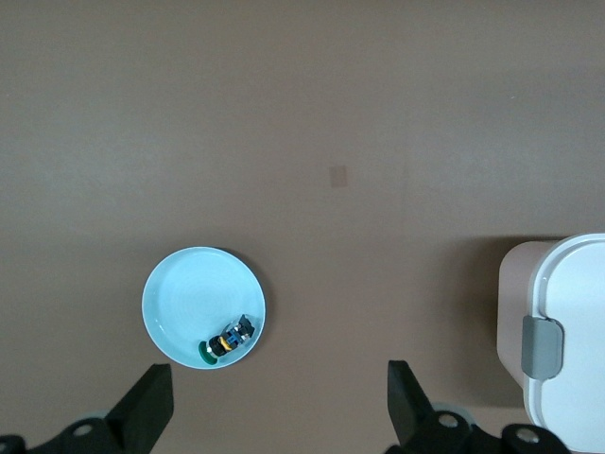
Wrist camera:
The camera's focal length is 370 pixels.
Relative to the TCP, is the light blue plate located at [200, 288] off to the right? no
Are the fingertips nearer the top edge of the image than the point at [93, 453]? yes
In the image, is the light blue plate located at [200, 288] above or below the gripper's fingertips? above
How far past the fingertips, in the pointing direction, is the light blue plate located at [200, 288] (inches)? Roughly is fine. 15 in
